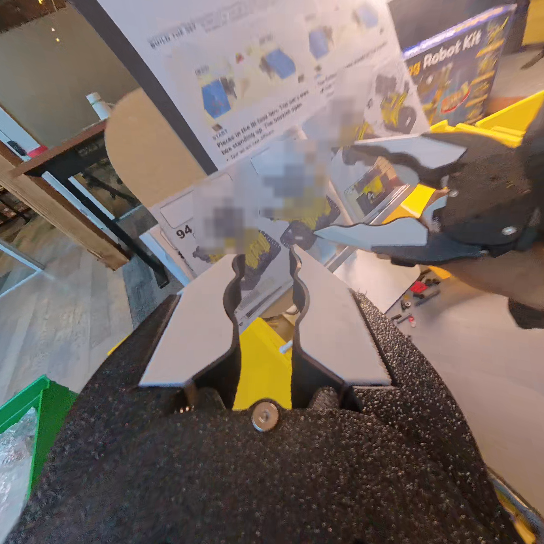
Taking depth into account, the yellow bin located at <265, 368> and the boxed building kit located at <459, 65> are 692 millimeters apart.
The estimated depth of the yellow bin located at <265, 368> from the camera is 371 millimeters.
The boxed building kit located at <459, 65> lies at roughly 455 millimeters from the camera.
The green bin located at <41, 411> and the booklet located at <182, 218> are 403 millimeters apart.
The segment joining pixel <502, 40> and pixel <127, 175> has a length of 715 millimeters.
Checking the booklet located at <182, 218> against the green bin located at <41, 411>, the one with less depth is the booklet.
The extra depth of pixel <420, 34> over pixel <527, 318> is 244 millimeters.
